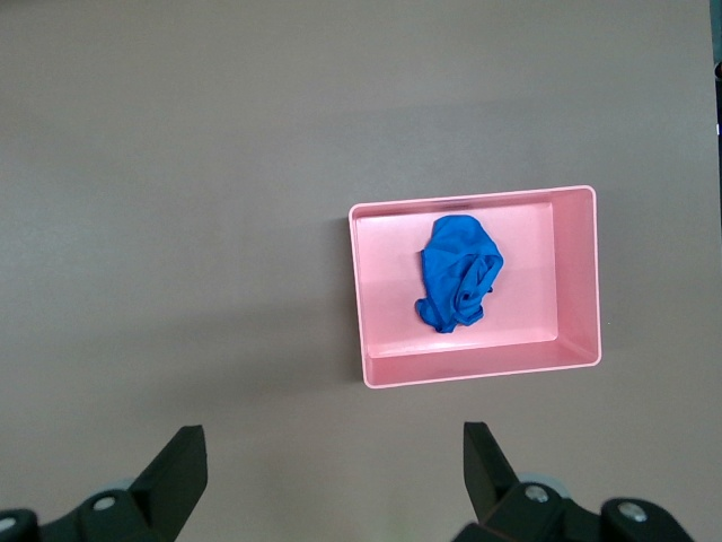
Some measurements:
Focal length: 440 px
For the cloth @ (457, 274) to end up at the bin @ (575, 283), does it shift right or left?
Right
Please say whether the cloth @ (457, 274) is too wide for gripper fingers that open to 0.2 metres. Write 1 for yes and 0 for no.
0
